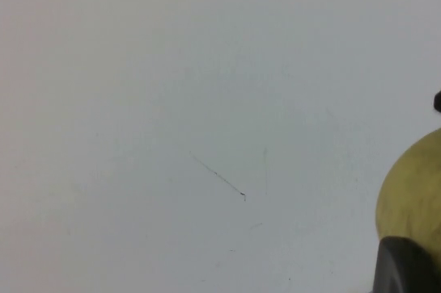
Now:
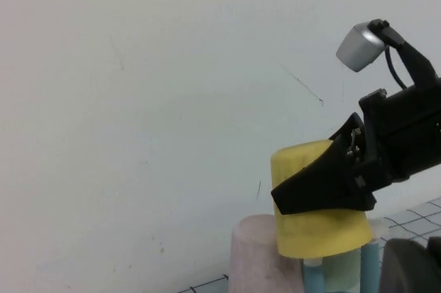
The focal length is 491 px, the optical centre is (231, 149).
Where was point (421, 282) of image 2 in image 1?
on the gripper
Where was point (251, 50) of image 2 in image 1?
[156, 144]
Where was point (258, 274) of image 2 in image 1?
out of view
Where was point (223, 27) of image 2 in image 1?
[121, 120]
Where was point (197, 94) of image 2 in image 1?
[88, 202]
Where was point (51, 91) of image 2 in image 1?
out of view
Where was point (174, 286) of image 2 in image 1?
out of view
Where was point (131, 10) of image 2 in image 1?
out of view
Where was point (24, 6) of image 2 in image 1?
out of view
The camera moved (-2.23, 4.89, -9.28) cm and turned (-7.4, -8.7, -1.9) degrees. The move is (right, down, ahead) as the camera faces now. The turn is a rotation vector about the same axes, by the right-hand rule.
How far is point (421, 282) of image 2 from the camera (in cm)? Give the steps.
Match in image 1: it moves with the camera, so can't triangulate
Depth ≈ 8.8 cm
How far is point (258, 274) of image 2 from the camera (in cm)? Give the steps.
Match in image 1: out of view, so can't triangulate
Depth ≈ 42.8 cm
